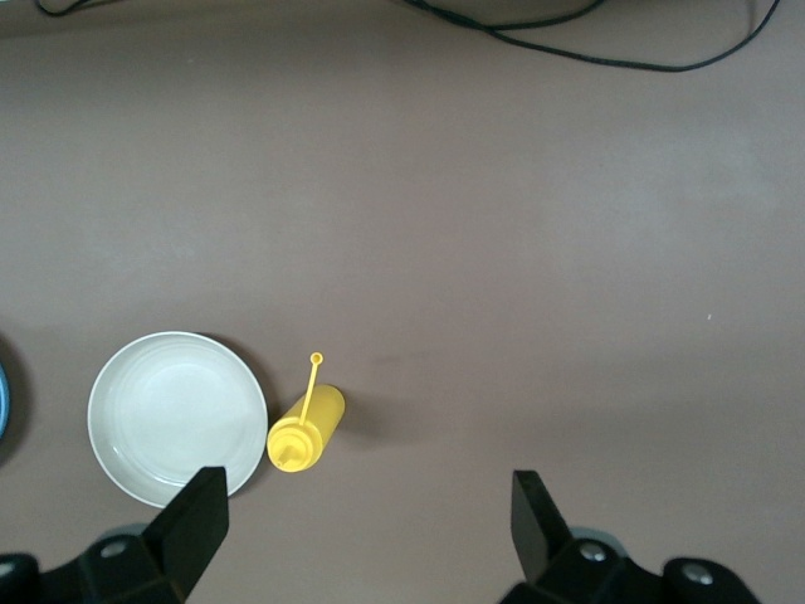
I need to know whether the yellow squeeze bottle at (303, 430) is less than 10 centimetres from the hand's fingertips.
=> nope
